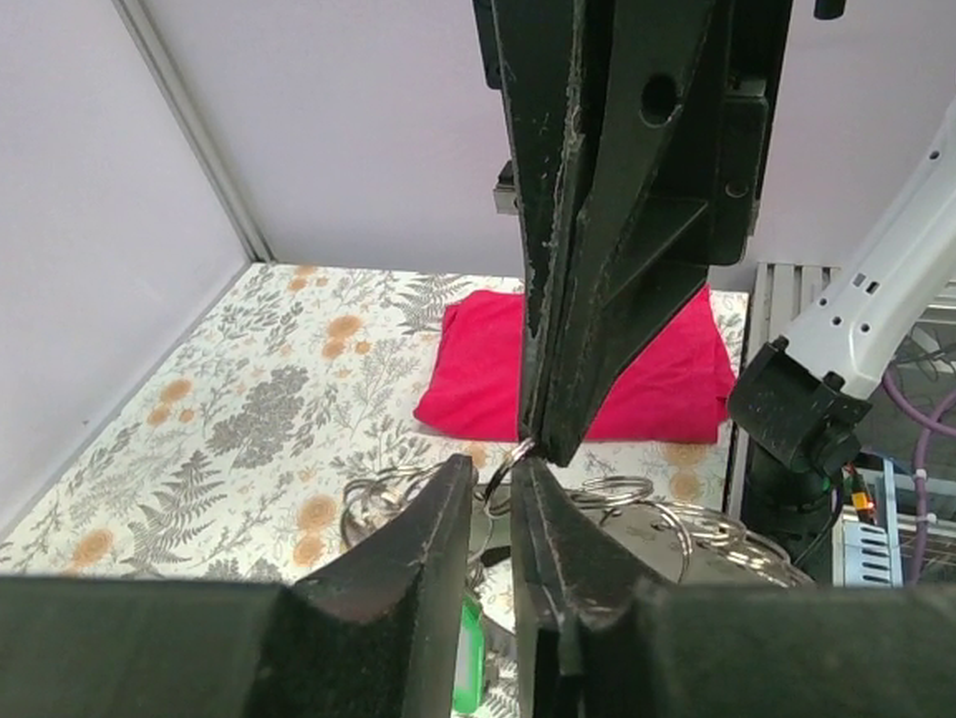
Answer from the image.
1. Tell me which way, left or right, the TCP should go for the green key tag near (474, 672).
left
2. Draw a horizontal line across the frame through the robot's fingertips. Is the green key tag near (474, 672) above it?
no
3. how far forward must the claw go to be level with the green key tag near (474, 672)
63 millimeters
